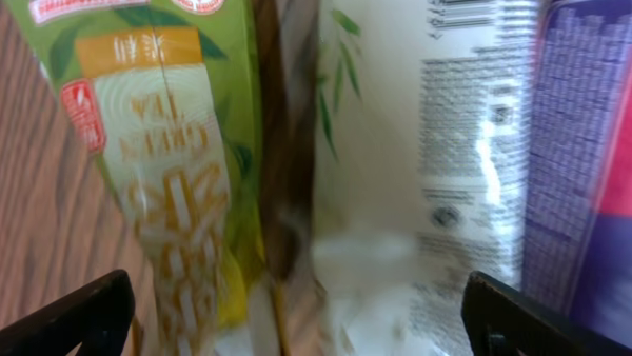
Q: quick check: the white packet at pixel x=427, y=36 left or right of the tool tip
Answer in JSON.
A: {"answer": "right"}
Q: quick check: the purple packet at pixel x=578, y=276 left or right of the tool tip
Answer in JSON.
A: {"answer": "right"}
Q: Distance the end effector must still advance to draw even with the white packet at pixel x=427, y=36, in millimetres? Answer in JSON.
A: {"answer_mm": 9}
